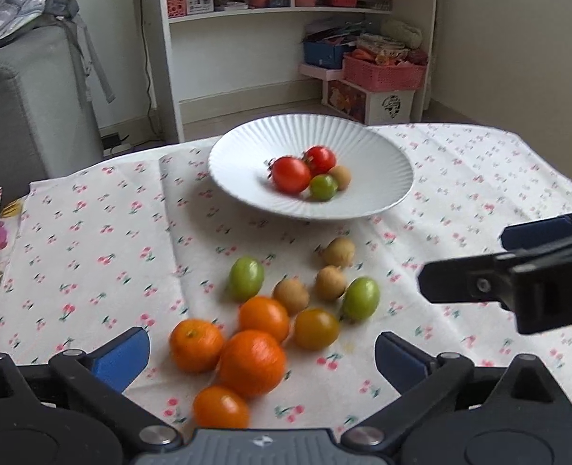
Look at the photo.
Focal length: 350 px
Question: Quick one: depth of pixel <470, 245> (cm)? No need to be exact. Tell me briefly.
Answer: It's roughly 32cm from the lens.

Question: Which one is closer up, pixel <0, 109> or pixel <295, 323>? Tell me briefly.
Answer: Pretty sure it's pixel <295, 323>.

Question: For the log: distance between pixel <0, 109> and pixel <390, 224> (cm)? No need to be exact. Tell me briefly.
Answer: roughly 47cm

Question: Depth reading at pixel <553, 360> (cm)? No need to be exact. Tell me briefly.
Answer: 22cm from the camera.

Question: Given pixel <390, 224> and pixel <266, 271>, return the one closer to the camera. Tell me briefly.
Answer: Pixel <266, 271>, it seems.

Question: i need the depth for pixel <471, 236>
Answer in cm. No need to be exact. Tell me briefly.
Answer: Somewhere near 33cm.

